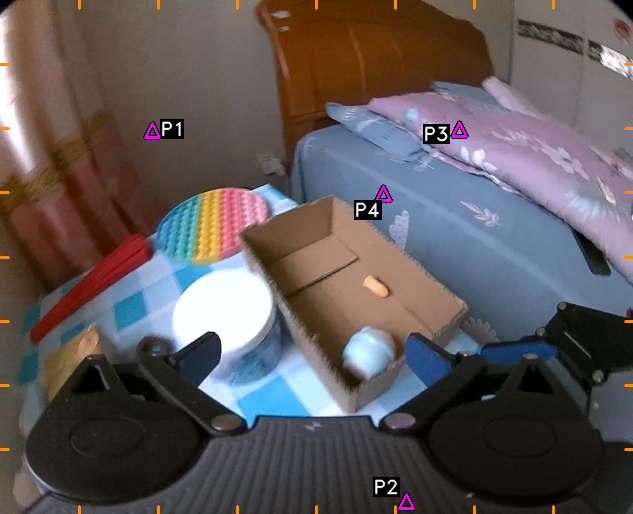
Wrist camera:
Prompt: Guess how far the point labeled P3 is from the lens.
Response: I'd say 75.6 centimeters.

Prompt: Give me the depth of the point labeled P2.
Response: Approximately 3.6 centimeters.

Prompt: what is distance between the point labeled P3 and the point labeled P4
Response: About 33.5 centimeters, straight-line.

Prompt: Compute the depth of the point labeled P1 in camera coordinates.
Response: 89.3 centimeters or so.

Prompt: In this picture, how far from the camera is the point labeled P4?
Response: Around 79.5 centimeters.

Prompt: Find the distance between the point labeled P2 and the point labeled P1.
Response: It comes to 118.7 centimeters.

